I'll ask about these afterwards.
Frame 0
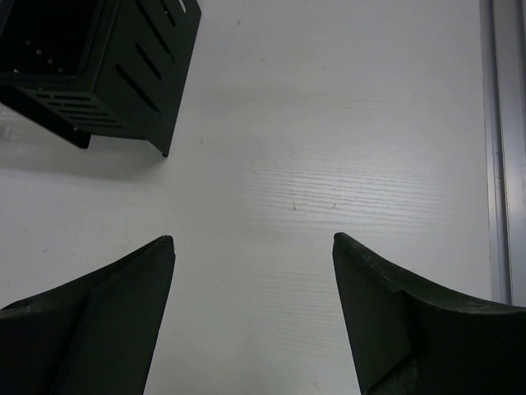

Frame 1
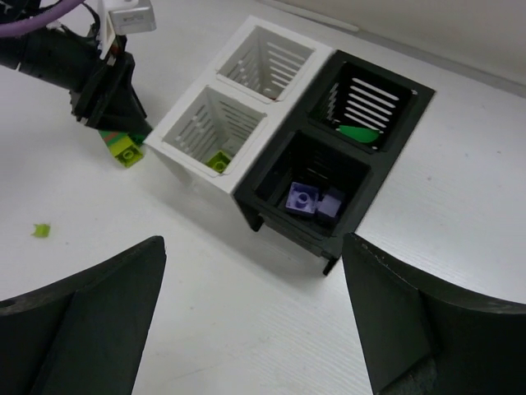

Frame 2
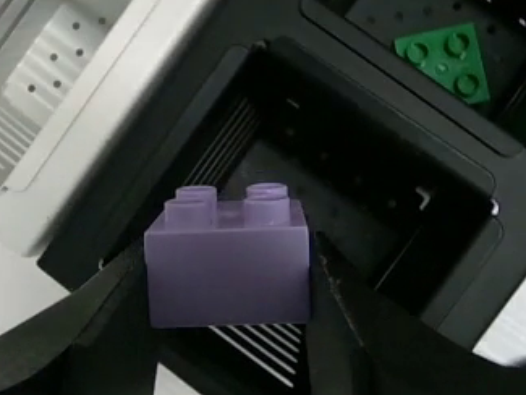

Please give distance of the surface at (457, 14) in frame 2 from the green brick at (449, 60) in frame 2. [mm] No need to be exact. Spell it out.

thirty-three millimetres

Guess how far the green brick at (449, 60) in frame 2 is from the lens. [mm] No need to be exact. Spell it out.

two hundred forty-seven millimetres

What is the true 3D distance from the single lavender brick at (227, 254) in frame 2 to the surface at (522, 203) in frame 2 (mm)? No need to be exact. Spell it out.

eighty-one millimetres

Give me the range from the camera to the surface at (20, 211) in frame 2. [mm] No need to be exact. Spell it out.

one hundred seventy-six millimetres

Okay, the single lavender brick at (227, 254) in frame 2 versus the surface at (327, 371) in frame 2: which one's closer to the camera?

the surface at (327, 371) in frame 2

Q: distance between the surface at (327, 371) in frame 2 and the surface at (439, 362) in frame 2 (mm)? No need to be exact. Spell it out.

twenty-five millimetres

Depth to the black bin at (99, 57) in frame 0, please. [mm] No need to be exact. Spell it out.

two hundred thirty-three millimetres

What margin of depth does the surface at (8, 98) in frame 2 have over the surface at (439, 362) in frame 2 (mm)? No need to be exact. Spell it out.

two hundred eight millimetres

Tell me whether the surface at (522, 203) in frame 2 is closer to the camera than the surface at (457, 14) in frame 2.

yes

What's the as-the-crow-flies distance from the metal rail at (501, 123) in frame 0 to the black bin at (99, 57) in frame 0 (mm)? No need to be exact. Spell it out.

three hundred sixty-six millimetres

